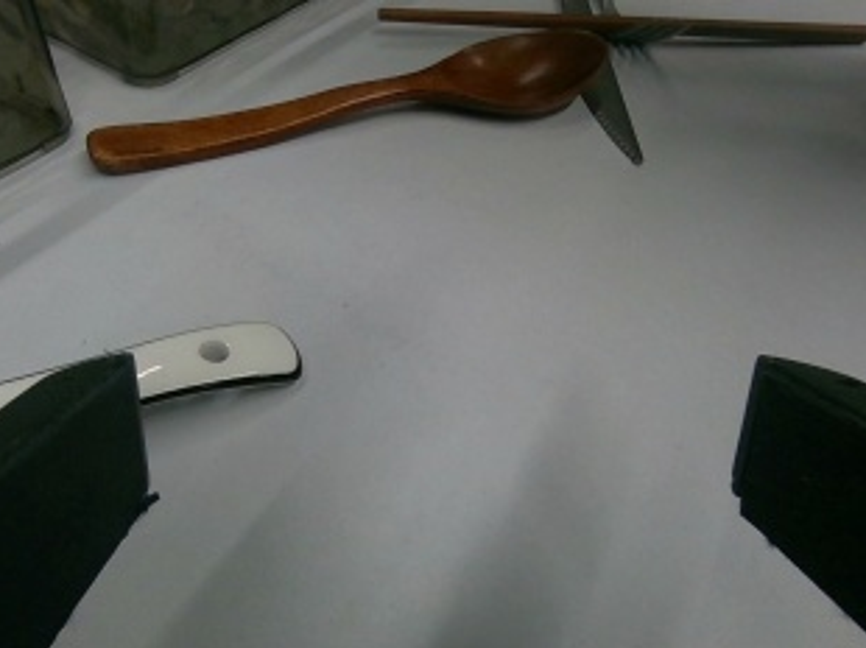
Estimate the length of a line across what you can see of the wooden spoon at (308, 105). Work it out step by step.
Actual size ≈ 17.3 cm
Opposite edges: (91, 136), (600, 64)
Apparent size = √((600 - 91)² + (136 - 64)²) = 514 px
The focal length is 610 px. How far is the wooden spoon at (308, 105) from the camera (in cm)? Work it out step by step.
Distance = focal length · actual size / apparent size = 610 · 17.3 / 514 = 20.5 cm
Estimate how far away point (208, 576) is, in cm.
11.4
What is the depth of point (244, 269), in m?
0.161
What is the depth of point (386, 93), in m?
0.201
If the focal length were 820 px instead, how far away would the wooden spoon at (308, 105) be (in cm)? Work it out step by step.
Distance = focal length · actual size / apparent size = 820 · 17.3 / 514 = 27.6 cm
